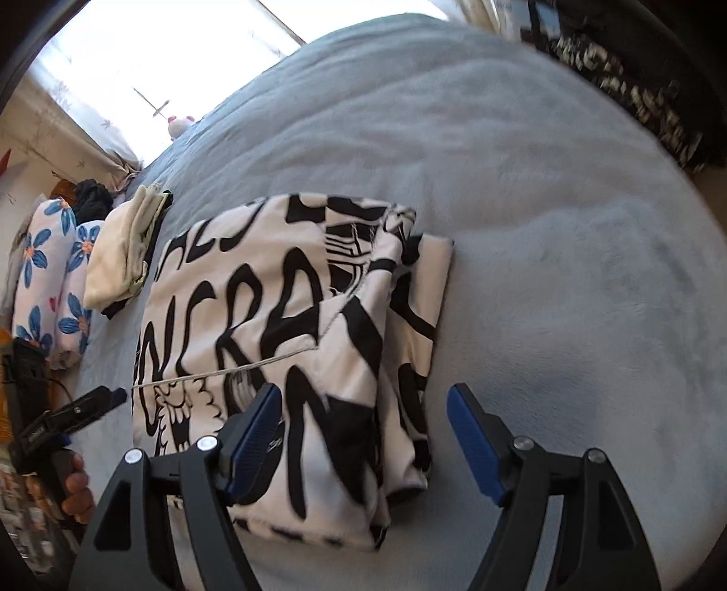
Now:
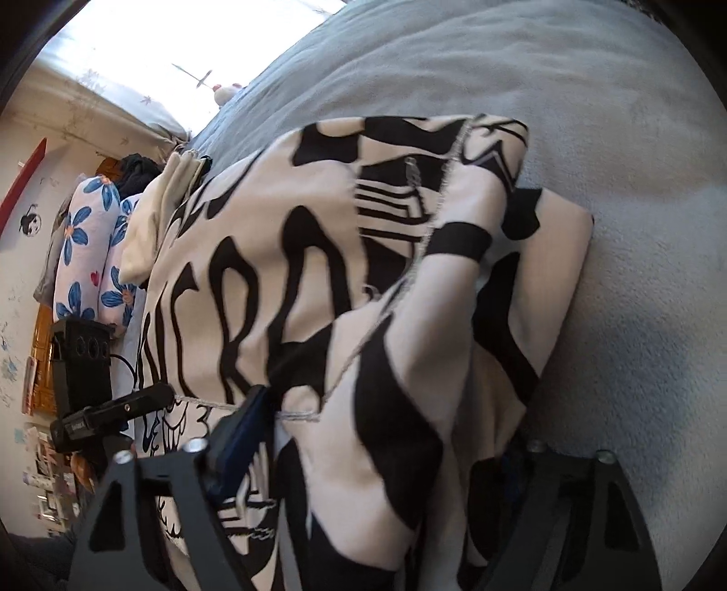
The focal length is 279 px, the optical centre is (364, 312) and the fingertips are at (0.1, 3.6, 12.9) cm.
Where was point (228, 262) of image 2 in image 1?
[243, 279]
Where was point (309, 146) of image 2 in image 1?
[294, 209]
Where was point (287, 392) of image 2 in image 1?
[288, 340]
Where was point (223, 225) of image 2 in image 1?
[239, 256]
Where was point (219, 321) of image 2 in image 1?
[226, 317]
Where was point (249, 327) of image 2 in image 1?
[251, 316]
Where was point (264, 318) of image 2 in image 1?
[266, 309]
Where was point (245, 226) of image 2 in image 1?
[257, 257]
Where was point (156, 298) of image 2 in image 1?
[163, 309]
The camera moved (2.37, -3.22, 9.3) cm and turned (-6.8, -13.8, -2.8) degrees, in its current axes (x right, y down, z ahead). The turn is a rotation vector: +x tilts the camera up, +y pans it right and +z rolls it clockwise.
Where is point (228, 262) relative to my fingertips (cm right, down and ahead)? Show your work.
Same point in image 1: (243, 279)
Lens distortion: significant, but it mostly cancels in the depth
With the camera's turn undone = (243, 279) rotated by (6.8, 13.8, 2.8) degrees = (317, 244)
Shift in x = 317 − 228 = 89 px
Pixels from centre = 317 − 364 = -47 px
Depth = (focal length × move right − pixels from centre × move ahead) ÷ shift = (279 × 2.37 − (-47) × 9.3) ÷ 89 = (661.23 − (-437.1)) ÷ 89 = 1098.33 ÷ 89 = 12.3 cm
Right of the camera ≈ -6.6 cm
Down from the camera ≈ -2.5 cm
Offset = (right, down, depth) − fingertips = (-6.6, -2.5, 12.3) − (0.1, 3.6, 12.9) = (-6.7, -6.1, -0.6) cm
Between the fingers? no
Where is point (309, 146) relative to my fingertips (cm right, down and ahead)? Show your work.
Same point in image 1: (294, 209)
Lens distortion: significant, but it mostly cancels in the depth
With the camera's turn undone = (294, 209) rotated by (6.8, 13.8, 2.8) degrees = (367, 171)
Shift in x = 367 − 309 = 58 px
Pixels from centre = 367 − 364 = 3 px
Depth = (focal length × move right − pixels from centre × move ahead) ÷ shift = (279 × 2.37 − 3 × 9.3) ÷ 58 = (661.23 − 27.9) ÷ 58 = 633.33 ÷ 58 = 10.9 cm
Right of the camera ≈ -2.5 cm
Down from the camera ≈ -7.6 cm
Offset = (right, down, depth) − fingertips = (-2.5, -7.6, 10.9) − (0.1, 3.6, 12.9) = (-2.6, -11.2, -2.0) cm
Between the fingers? no
